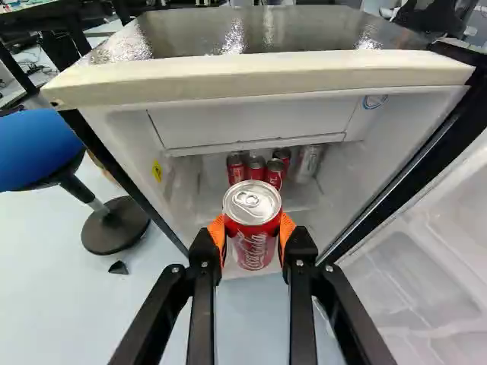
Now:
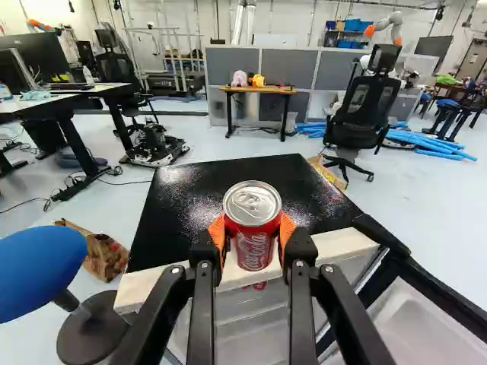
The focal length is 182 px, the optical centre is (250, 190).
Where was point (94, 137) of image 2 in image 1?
hidden
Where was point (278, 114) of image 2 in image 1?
hidden
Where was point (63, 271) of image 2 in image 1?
[57, 144]
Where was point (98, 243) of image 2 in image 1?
hidden
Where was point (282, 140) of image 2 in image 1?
hidden
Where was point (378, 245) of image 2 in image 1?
[472, 68]
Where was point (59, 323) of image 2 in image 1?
[85, 220]
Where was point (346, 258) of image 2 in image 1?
[416, 81]
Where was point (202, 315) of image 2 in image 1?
on the gripper
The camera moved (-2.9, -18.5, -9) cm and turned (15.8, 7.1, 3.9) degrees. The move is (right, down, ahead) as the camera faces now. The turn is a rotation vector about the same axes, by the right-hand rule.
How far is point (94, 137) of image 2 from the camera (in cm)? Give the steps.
Same point in image 1: hidden, so can't triangulate
Depth by eye: about 276.6 cm
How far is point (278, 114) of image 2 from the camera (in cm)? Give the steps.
Same point in image 1: hidden, so can't triangulate
Depth by eye: about 303.8 cm
